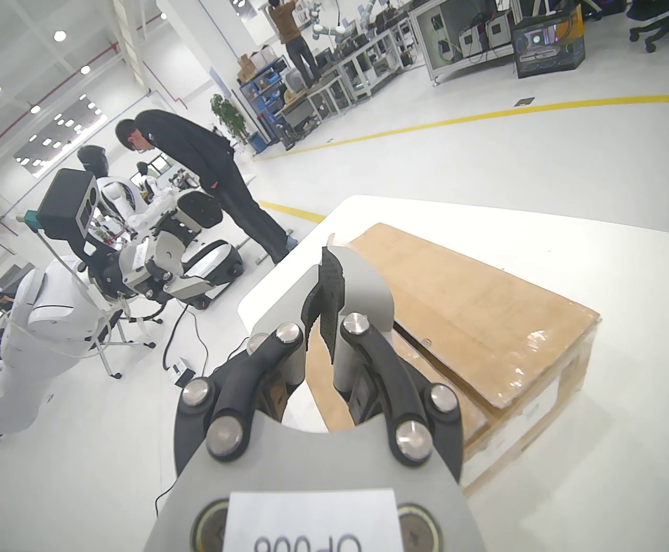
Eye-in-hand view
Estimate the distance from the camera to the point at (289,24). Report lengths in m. 4.19 meters
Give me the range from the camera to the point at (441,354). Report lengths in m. 0.22 meters
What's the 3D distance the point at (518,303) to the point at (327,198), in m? 2.48 meters
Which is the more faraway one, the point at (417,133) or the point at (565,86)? The point at (417,133)
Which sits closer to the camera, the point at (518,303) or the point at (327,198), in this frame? The point at (518,303)
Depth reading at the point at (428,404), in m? 0.07 meters
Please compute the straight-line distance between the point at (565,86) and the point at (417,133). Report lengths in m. 1.19 meters
